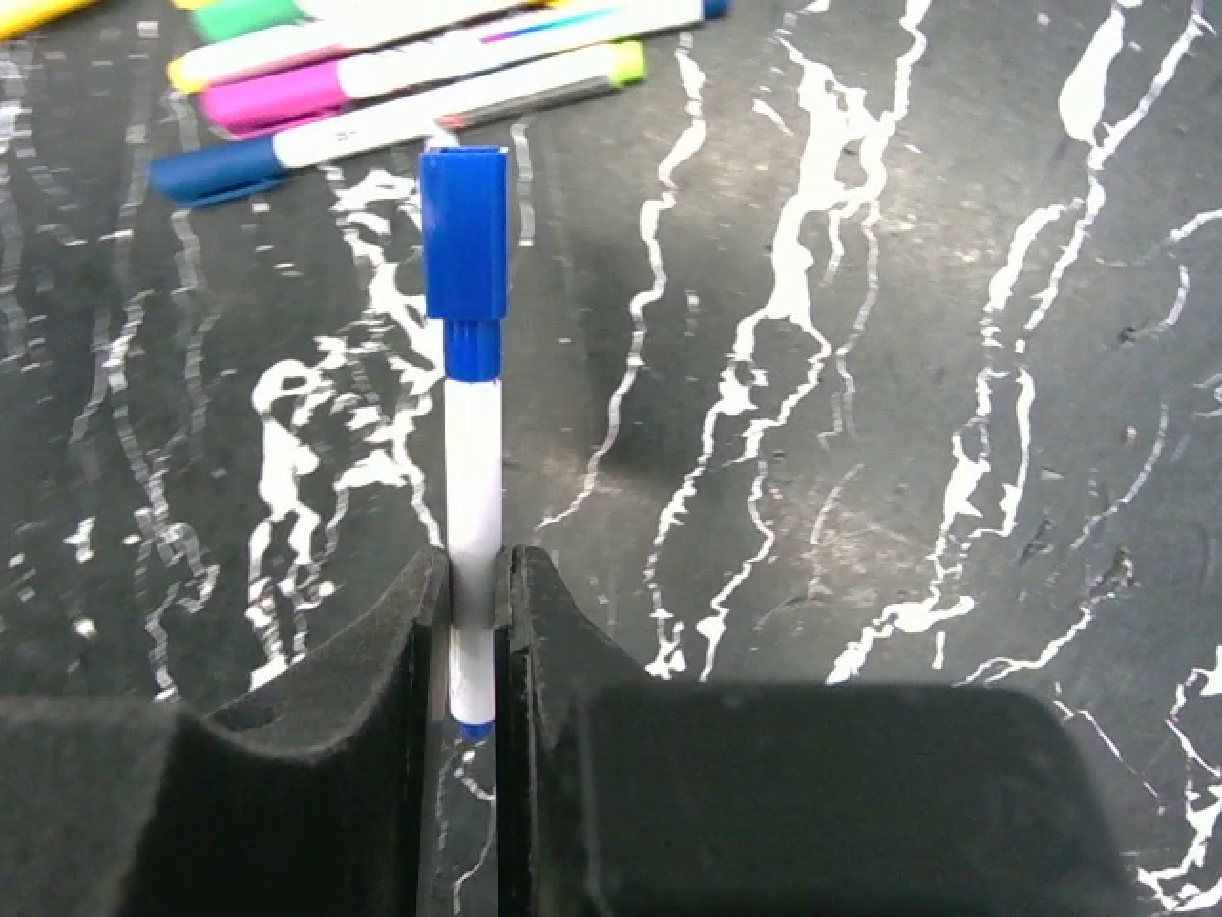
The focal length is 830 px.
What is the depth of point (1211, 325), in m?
0.199
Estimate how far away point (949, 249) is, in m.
0.207
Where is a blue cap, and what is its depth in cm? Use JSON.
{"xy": [463, 172], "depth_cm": 11.3}
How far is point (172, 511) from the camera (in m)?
0.275
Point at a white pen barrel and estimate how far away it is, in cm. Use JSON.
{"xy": [472, 400], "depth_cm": 12.9}
